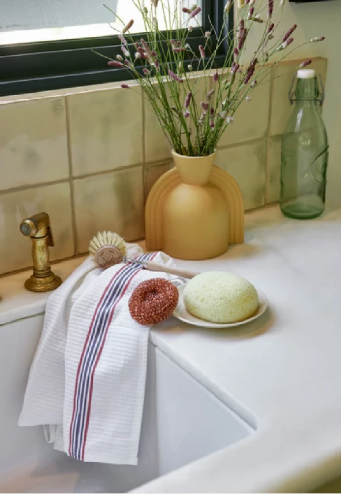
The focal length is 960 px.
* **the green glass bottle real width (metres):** 0.09
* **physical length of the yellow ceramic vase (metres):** 0.19
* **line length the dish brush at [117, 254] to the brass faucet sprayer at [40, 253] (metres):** 0.14
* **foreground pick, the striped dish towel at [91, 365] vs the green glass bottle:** striped dish towel
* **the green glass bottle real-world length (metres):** 0.31
